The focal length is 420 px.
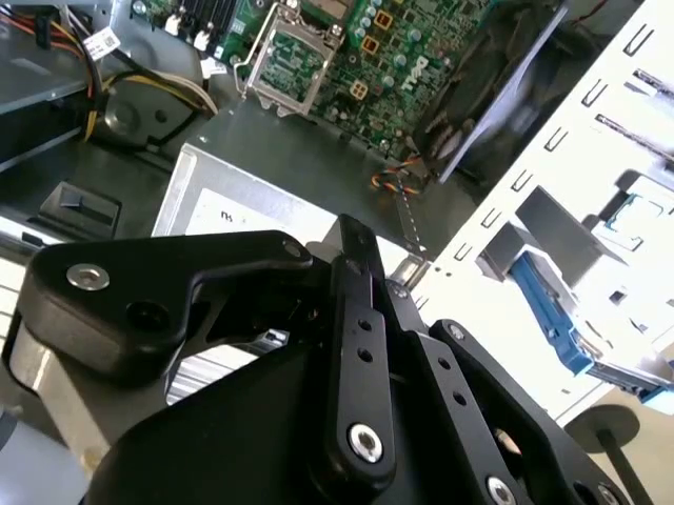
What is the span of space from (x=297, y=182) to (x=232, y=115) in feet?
0.238

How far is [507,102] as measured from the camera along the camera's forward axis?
188 mm

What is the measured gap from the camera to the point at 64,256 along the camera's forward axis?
73 millimetres

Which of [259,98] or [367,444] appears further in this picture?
[259,98]

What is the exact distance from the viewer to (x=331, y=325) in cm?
9.2

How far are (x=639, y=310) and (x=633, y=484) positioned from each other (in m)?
1.846

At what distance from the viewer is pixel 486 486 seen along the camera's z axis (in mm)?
62

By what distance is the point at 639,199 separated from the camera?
1.193 ft

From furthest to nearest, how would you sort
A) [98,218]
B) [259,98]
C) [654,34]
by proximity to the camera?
[259,98], [98,218], [654,34]

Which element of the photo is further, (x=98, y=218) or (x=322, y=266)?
(x=98, y=218)

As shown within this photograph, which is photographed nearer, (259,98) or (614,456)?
(259,98)

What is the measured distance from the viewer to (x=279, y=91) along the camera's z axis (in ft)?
1.046

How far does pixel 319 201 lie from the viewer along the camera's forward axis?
0.735 feet

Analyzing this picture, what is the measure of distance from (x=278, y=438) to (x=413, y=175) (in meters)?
0.267

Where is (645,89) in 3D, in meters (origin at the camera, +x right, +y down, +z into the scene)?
(0.233, -0.123, 0.311)

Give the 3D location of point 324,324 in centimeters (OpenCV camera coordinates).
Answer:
(-0.3, 1.7, 9.9)

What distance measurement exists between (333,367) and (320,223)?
150mm

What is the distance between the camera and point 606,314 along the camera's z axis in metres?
0.342

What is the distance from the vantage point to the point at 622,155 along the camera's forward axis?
35.3 cm

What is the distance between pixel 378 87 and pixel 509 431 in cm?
27.8

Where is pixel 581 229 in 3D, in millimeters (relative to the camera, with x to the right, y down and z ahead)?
(166, -15, 280)

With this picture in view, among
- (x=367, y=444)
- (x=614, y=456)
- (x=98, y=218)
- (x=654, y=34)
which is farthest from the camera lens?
(x=614, y=456)

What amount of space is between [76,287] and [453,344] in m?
0.085
